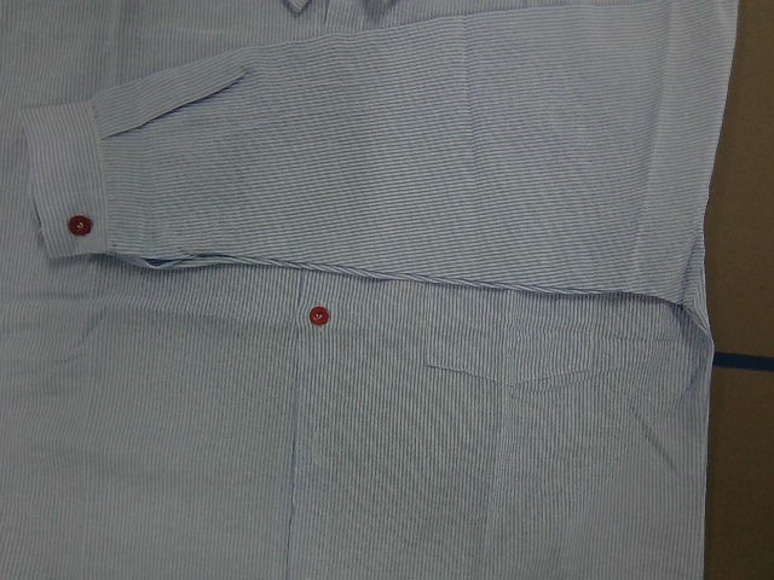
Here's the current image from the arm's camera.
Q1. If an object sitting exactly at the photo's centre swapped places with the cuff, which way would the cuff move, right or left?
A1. right

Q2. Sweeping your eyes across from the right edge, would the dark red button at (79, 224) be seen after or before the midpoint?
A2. after

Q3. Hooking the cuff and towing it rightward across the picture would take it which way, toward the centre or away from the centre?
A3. toward the centre

